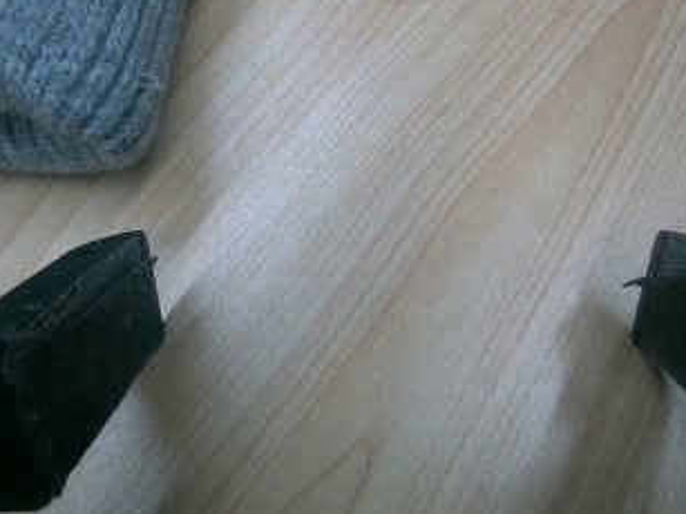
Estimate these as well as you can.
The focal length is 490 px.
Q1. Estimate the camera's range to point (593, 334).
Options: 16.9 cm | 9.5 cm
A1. 9.5 cm

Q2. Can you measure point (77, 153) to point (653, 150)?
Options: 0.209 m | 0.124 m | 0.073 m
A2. 0.124 m

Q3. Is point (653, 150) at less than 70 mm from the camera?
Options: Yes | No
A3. No

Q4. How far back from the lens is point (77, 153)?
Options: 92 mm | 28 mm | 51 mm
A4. 92 mm

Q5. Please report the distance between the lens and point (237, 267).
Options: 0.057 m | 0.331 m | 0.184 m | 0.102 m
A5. 0.102 m

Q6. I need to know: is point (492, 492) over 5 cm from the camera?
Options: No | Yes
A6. Yes

